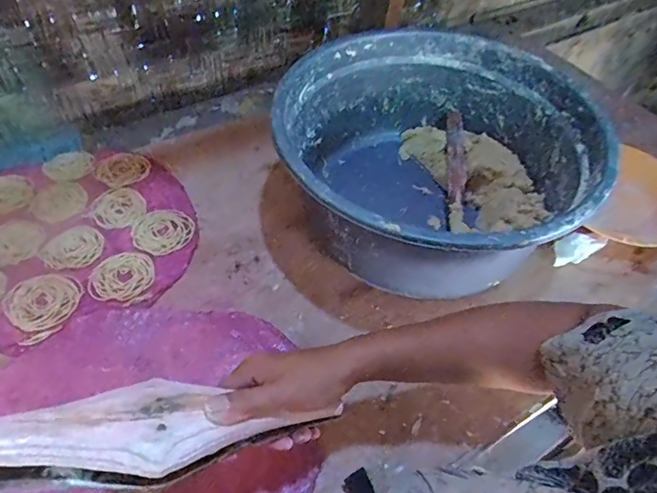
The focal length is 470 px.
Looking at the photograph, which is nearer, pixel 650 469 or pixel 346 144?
pixel 650 469

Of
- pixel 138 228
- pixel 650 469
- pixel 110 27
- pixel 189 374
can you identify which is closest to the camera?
pixel 650 469

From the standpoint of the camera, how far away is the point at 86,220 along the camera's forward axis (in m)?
0.650

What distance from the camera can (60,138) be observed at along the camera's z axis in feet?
2.776

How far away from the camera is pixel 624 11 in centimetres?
145.4

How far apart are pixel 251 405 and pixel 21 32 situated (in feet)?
2.393

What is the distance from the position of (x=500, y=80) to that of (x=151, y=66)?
2.035ft

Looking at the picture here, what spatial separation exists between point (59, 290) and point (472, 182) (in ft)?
1.920

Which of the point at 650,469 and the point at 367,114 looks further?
the point at 367,114

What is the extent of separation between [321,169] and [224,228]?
0.180 m

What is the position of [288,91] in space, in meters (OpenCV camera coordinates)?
(-0.052, -0.201, 0.614)

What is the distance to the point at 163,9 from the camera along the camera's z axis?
2.732ft

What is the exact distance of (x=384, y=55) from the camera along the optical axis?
2.346ft

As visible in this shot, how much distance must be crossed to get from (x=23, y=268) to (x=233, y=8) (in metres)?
0.597

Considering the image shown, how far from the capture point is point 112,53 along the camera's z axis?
2.735ft

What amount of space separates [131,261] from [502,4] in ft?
3.604

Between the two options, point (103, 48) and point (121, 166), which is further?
point (103, 48)

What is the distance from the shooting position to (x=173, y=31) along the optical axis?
86.8cm

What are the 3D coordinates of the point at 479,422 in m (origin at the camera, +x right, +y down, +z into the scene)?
(0.166, 0.194, 0.521)

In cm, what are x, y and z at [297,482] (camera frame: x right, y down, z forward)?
(-3.1, 23.2, 46.5)

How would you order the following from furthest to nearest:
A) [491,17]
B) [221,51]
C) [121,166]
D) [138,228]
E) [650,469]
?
[491,17], [221,51], [121,166], [138,228], [650,469]

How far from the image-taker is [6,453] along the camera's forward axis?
0.922 ft

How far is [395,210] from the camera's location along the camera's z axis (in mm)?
713
